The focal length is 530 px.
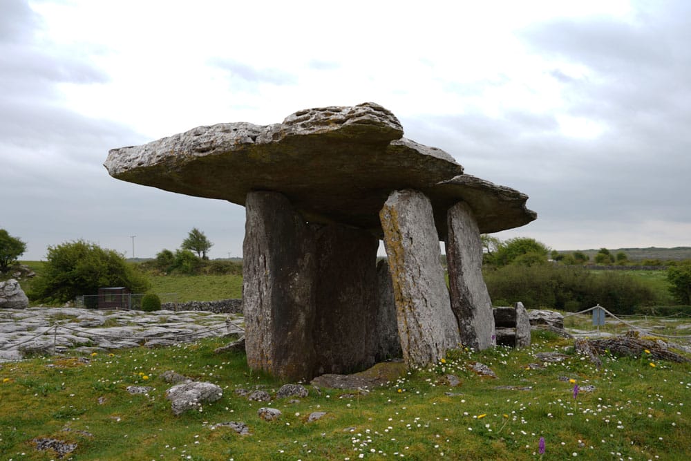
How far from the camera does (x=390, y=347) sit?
15477 millimetres

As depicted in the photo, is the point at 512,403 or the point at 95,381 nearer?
the point at 512,403

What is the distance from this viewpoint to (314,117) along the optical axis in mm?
8750

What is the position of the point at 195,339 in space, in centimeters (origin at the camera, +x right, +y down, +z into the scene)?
(-484, 352, 1711)

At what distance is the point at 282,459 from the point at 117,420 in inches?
135

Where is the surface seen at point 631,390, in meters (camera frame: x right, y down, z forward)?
(4.25, 2.37, 7.90)

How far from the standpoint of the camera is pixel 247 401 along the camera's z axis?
352 inches

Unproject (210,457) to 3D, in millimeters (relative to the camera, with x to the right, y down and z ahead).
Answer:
(-1552, 2604, 6102)

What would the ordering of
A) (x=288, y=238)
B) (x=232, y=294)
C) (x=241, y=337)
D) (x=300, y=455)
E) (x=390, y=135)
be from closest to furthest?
(x=300, y=455), (x=390, y=135), (x=288, y=238), (x=241, y=337), (x=232, y=294)

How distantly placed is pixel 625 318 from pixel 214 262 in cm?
4001

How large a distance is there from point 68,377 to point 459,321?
8154mm

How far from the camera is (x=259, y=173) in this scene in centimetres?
1068

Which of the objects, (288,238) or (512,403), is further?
(288,238)

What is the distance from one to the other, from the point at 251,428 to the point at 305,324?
4877mm

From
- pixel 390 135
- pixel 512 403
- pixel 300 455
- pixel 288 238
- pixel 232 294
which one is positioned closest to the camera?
pixel 300 455

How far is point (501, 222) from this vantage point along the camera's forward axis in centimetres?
1543

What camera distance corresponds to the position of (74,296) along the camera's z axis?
3253 centimetres

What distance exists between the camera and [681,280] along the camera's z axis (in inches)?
1373

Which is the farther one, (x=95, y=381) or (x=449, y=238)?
(x=449, y=238)

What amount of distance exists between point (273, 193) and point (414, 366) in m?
4.80

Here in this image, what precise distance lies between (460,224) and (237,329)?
28.1 ft

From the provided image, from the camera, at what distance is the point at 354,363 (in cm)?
1406

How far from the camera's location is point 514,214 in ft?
47.6
